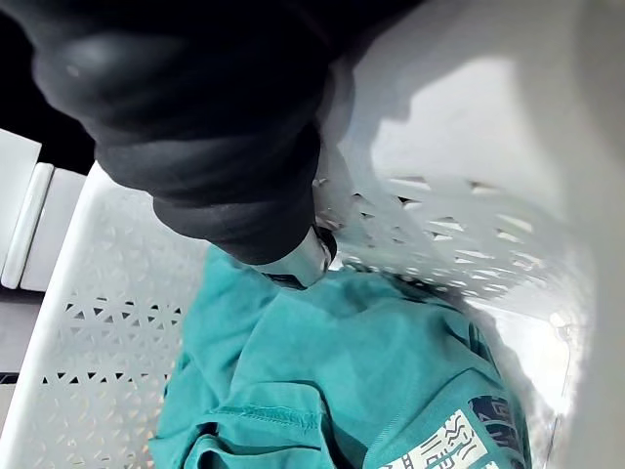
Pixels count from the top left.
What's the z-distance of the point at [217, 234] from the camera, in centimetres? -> Looks like 7 cm.
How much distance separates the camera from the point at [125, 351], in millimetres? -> It's 192 mm away.
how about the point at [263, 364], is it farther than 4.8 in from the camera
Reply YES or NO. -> YES
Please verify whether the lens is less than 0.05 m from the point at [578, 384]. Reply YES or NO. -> NO
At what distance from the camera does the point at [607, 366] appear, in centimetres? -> I'd estimate 10 cm.
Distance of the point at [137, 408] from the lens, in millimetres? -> Its depth is about 194 mm.
